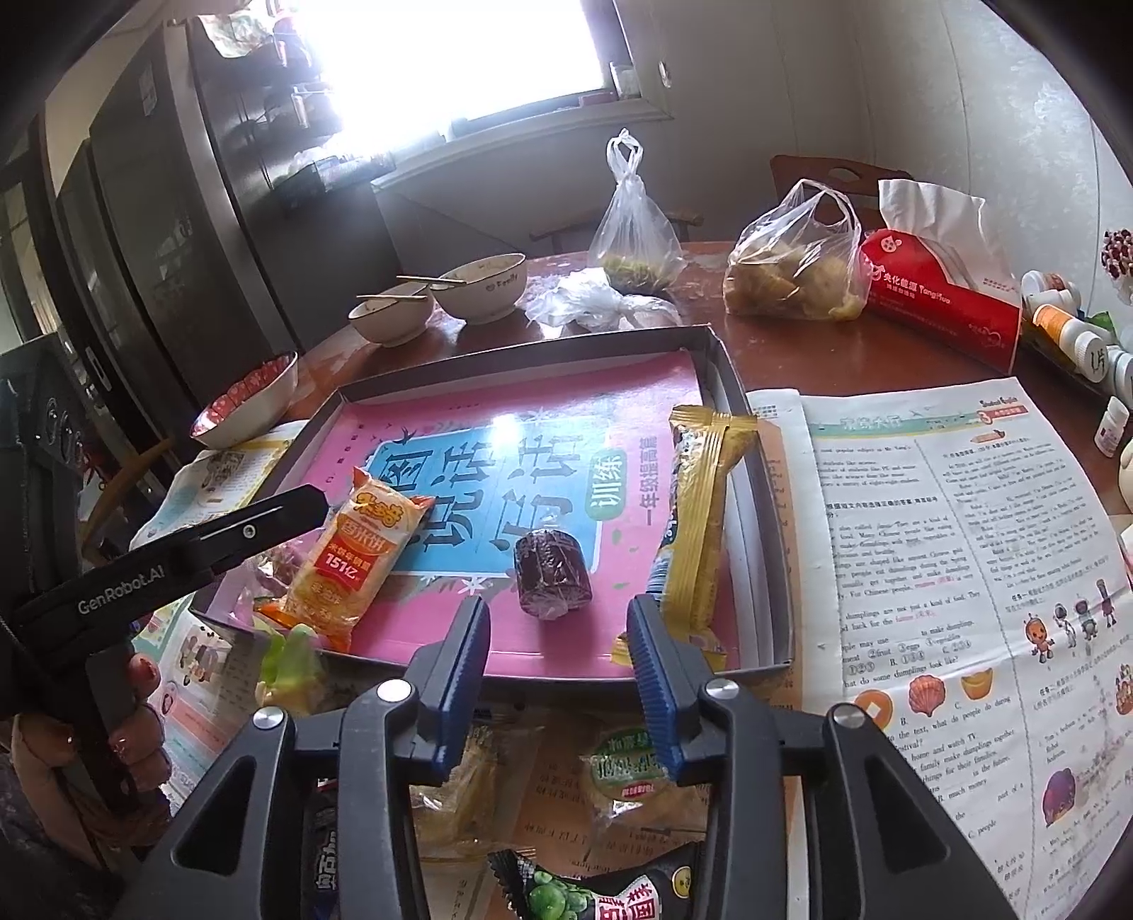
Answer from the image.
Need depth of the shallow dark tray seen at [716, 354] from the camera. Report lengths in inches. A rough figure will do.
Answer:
About 10 in.
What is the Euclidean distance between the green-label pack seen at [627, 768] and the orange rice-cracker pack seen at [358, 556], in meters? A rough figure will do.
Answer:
It comes to 0.15 m.
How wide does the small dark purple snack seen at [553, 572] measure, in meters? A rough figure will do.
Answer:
About 0.03 m across.
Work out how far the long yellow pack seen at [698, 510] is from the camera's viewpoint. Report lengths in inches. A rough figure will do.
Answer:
6 in or so.
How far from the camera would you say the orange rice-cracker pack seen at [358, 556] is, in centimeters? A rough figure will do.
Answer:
Roughly 19 cm.
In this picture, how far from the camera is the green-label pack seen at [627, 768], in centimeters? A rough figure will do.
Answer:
11 cm, roughly.
